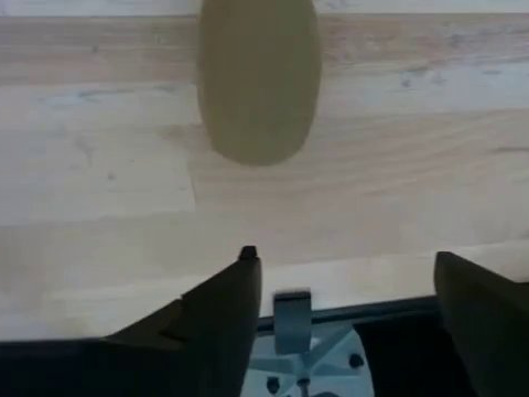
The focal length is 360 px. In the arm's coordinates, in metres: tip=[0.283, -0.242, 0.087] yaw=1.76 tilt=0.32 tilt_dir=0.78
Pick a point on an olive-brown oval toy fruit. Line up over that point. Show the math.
Olive-brown oval toy fruit: at (258, 33)
Going straight down, the gripper lands at: (302, 140)
Error right in the image ≈ -0.018 m
Error up in the image ≈ 0.051 m
Image right, in the arm's axes = (cos(yaw), sin(yaw)) = (cos(1.76), sin(1.76)) = (-0.188, 0.982)
Image up, in the arm's axes = (-sin(yaw), cos(yaw)) = (-0.982, -0.188)
Move = error right × image right + error up × image up = -0.018 × (-0.188, 0.982) + 0.051 × (-0.982, -0.188) = (-0.047, -0.027) m
Target = tip + move = (0.283, -0.242) + (-0.047, -0.027) = (0.236, -0.269) m
Distance to move = √((-0.047)² + (-0.027)²) = 0.054 m
Lined up before the move (within 0.02 m)? 0.054 ≥ 0.02, so no
